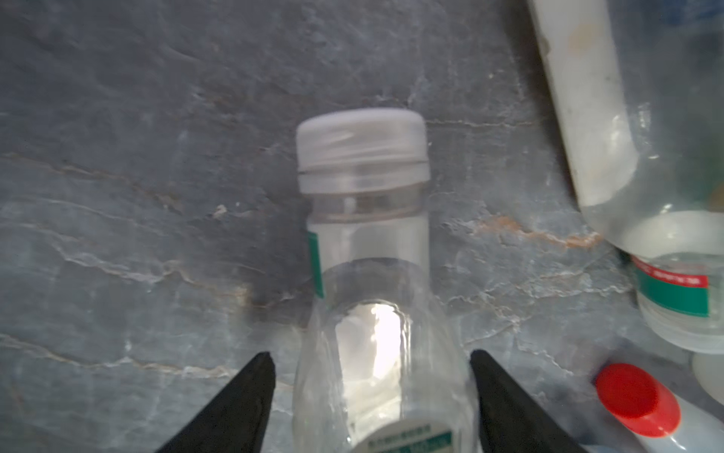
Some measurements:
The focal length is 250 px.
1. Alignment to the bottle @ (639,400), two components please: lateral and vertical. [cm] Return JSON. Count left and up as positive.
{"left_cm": -15.5, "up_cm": -6.1}
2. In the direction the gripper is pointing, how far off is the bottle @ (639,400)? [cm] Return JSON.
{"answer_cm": 2.3}
